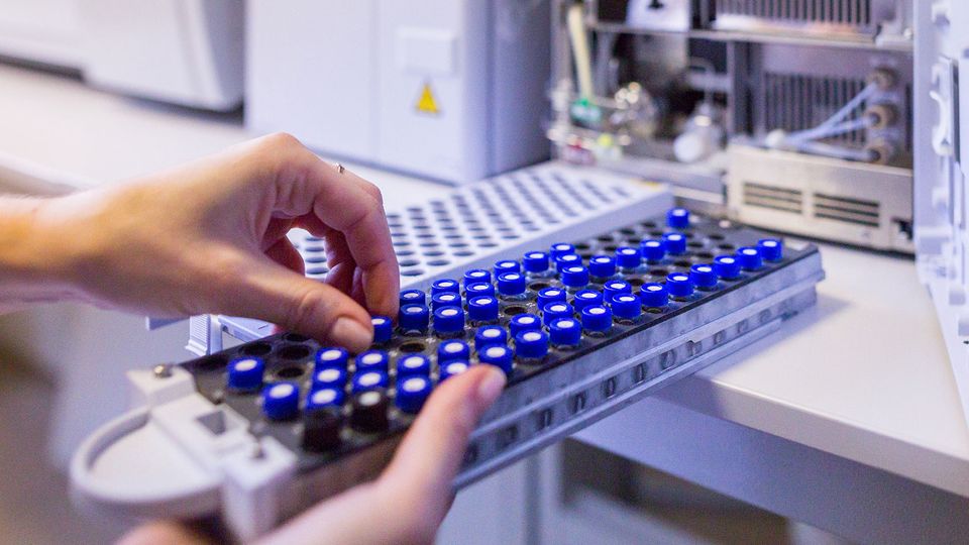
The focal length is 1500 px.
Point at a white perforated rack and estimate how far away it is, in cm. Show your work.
Pixel: (477, 230)
Opposite edges: (191, 323), (663, 186)
Span in the image = sqrt((663 - 191)**2 + (323 - 186)**2) = 491 px
True span ~ 26.0 cm
Depth = focal length * true span / span in the image = 1500 * 26.0 / 491 = 79.4 cm
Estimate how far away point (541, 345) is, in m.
0.586
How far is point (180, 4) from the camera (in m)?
1.113
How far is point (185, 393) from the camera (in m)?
0.568
